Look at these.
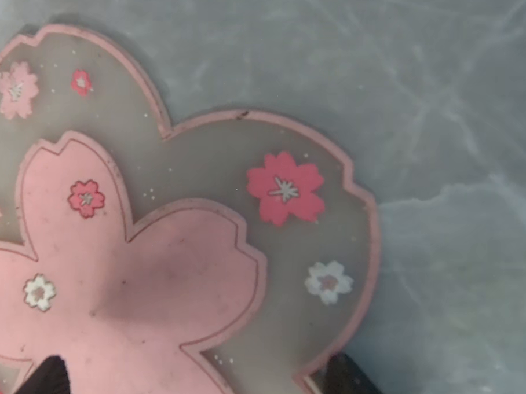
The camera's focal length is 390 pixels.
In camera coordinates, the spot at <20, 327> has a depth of 11.4 cm.
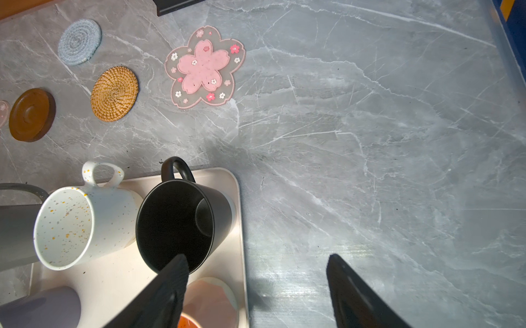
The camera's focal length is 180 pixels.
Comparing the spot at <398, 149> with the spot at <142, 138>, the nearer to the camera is the spot at <398, 149>.
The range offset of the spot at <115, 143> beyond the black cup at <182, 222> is 9.0 cm.
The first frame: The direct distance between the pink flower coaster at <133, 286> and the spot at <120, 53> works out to 6.1 cm.
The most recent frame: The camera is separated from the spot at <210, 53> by 33.6 cm.
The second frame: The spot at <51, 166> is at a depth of 36.6 cm.
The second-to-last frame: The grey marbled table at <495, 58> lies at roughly 9.2 cm from the camera.
